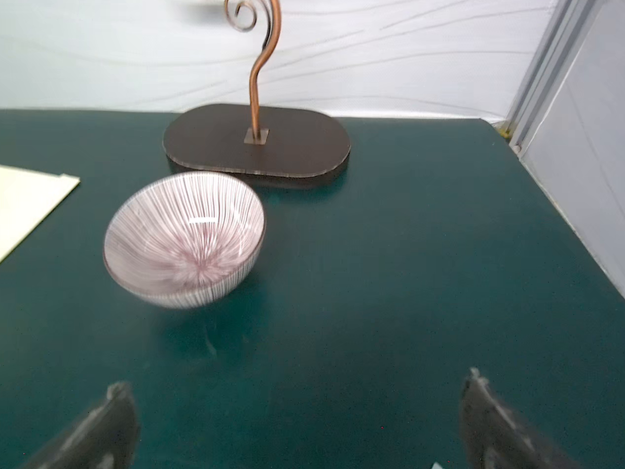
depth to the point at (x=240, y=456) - 20.5 cm
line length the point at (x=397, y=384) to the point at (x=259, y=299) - 11.8 cm
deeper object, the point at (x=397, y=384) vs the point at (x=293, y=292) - the point at (x=293, y=292)
